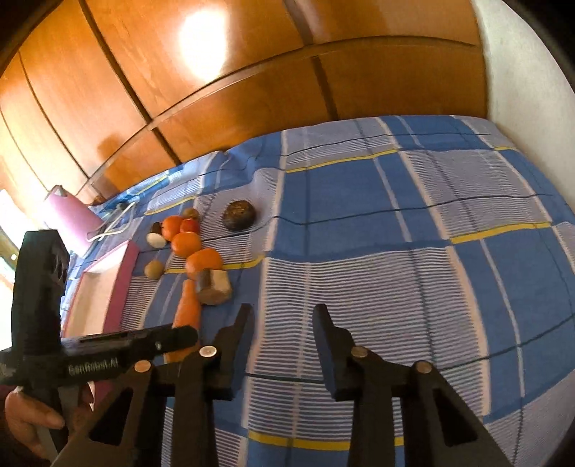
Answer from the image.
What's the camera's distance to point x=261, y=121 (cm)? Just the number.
39.4
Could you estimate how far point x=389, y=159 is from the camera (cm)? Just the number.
24.8
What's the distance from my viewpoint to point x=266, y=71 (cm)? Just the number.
30.8
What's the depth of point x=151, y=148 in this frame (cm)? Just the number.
44.4
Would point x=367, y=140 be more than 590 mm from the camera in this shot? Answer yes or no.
No.
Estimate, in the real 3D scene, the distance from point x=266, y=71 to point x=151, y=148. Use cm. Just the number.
33.9
